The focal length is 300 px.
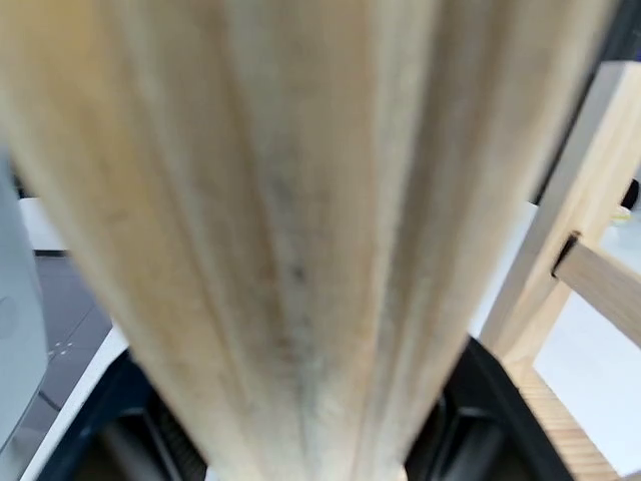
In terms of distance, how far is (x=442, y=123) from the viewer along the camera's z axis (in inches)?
1.70

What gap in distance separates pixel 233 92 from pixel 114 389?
57 millimetres

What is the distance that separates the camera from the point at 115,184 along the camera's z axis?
46mm

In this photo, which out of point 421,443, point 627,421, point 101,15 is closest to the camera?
point 101,15

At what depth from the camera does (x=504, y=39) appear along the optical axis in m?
0.040

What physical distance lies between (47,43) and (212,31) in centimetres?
2.3

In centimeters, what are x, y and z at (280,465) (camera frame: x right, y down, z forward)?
(-0.7, 4.5, 6.6)

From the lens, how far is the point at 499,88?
0.137ft

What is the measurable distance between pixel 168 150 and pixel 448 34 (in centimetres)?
4.1

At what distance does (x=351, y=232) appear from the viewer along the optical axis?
4.8 centimetres

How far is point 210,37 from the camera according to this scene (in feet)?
0.131

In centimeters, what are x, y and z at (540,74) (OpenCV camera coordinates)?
(3.1, -2.5, 4.1)

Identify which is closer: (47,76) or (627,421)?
(47,76)

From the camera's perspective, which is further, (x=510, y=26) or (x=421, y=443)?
(x=421, y=443)

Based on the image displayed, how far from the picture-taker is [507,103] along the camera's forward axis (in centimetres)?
4.2

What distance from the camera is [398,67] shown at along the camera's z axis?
0.134 ft

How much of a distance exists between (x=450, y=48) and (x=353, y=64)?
13 millimetres

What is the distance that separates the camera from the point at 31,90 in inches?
1.66

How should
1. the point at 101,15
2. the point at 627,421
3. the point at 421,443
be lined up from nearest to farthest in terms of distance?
1. the point at 101,15
2. the point at 421,443
3. the point at 627,421

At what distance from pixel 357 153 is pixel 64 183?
0.044 m

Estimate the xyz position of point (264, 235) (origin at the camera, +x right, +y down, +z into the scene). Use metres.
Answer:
(-0.007, -0.004, 0.048)

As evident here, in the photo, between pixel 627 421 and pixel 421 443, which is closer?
pixel 421 443

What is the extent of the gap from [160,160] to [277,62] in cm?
2.2
